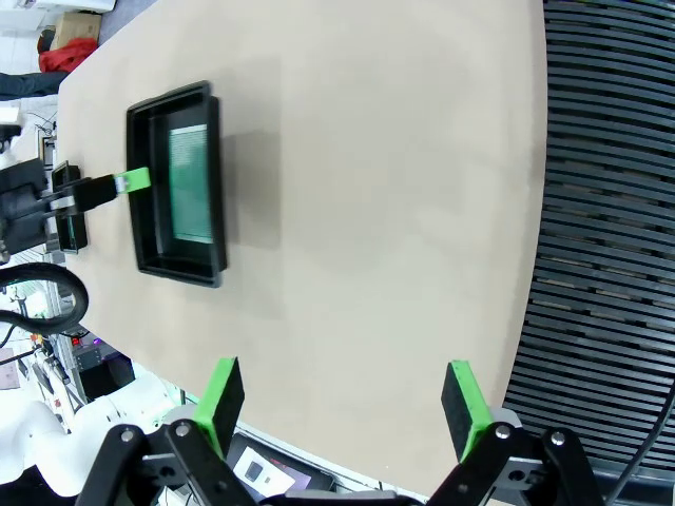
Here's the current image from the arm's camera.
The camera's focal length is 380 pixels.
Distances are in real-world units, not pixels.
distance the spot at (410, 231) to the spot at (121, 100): 50 centimetres
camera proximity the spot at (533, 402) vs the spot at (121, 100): The spot at (533, 402)
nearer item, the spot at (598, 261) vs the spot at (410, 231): The spot at (598, 261)
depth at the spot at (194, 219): 39 centimetres
